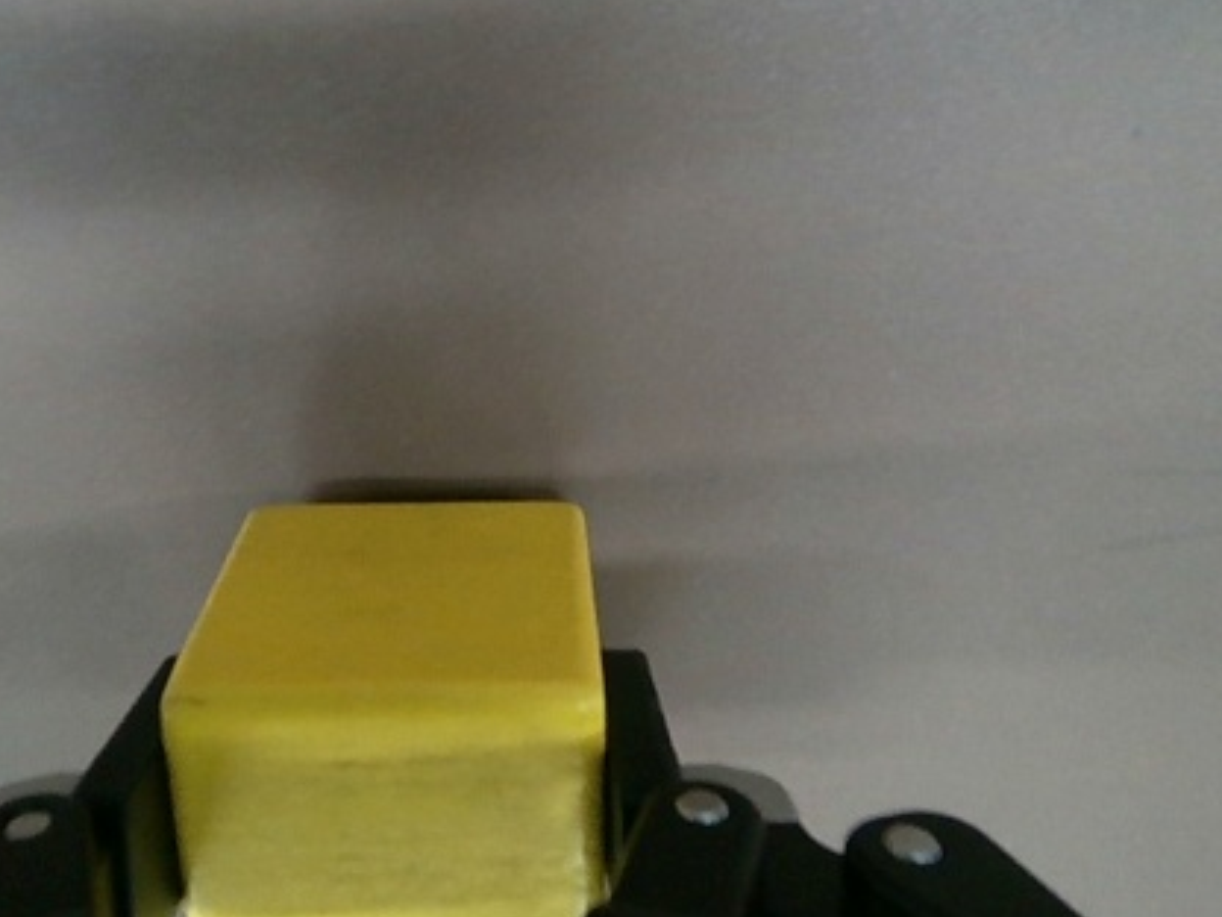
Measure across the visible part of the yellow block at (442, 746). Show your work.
Physical size ≈ 4.8 cm
Opposite edges: (165, 746), (603, 746)
Size in pixels = 603 − 165 = 438 px
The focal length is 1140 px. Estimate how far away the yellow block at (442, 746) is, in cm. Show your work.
Distance = focal length × physical size ÷ size in pixels = 1140 × 4.8 ÷ 438 = 12.5 cm
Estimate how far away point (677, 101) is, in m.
0.157
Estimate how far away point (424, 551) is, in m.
0.156
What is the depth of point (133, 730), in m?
0.135
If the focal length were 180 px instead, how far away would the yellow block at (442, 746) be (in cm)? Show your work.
Distance = focal length × physical size ÷ size in pixels = 180 × 4.8 ÷ 438 = 2.0 cm
